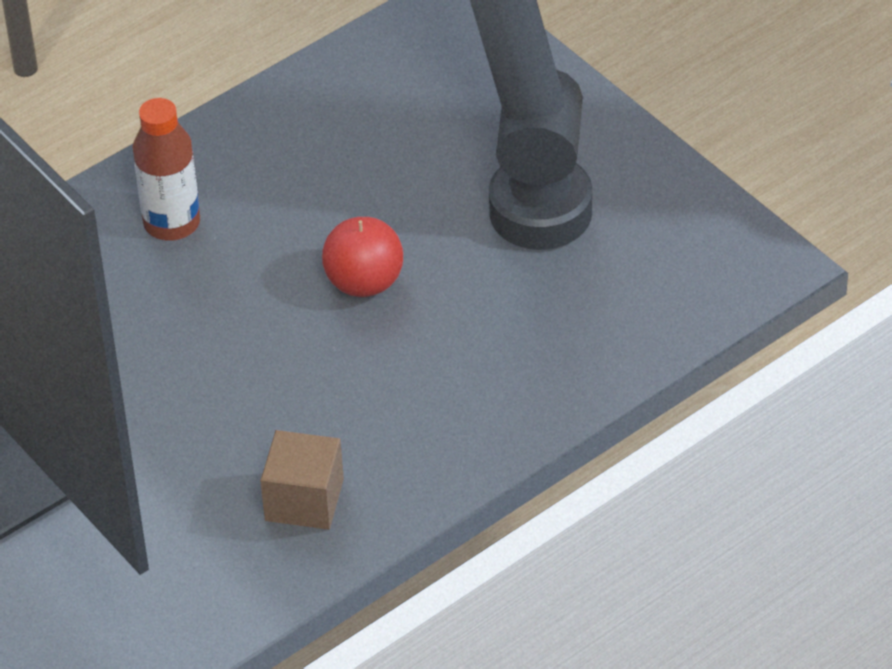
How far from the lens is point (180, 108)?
12.289 ft

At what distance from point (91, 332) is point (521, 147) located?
1.875 feet

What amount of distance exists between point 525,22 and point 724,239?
281 millimetres

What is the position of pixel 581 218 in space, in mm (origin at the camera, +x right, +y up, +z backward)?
(110, 94, -2733)

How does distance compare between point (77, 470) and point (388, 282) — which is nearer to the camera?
point (77, 470)

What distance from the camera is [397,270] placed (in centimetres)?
269.0

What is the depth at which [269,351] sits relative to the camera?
8.781 ft

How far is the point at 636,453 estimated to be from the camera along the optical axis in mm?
2248

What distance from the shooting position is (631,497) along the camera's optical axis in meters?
2.239

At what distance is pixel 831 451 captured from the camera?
2.387 m

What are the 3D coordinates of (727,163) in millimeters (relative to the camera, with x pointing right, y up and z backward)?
(306, 187, -3663)

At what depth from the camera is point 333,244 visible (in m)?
2.682

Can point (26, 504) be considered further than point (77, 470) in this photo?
Yes

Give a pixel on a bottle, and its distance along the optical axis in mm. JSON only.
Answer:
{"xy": [165, 173], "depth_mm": 2704}

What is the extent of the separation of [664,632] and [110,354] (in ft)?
1.523

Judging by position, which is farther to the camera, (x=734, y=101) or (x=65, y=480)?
(x=734, y=101)

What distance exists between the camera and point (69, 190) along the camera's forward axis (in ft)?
6.921

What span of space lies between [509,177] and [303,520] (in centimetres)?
37.3
